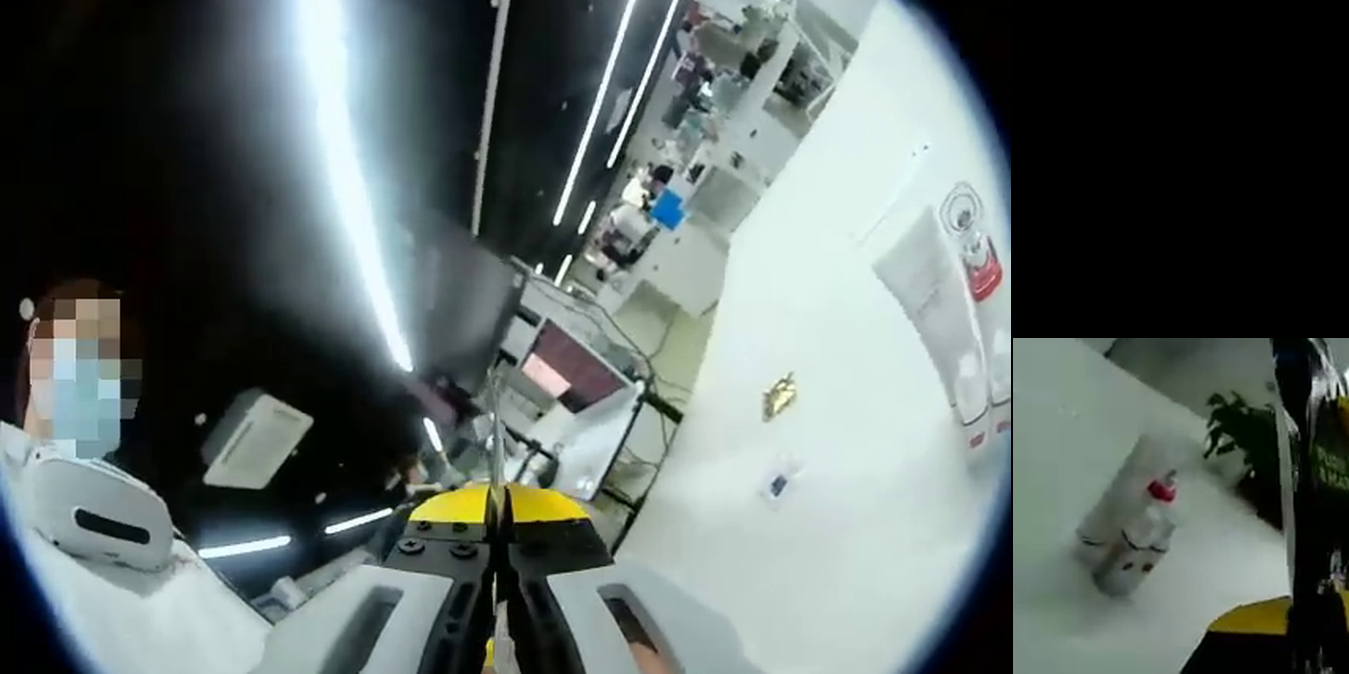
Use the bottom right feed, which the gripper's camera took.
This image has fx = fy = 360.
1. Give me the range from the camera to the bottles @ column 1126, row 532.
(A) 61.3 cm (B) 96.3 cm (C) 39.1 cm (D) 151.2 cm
C
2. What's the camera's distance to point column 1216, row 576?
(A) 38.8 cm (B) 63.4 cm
B
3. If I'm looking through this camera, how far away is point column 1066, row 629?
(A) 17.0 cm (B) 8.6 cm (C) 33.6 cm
C
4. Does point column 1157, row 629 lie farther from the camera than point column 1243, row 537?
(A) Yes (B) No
B
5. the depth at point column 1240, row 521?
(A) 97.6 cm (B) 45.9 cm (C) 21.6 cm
A
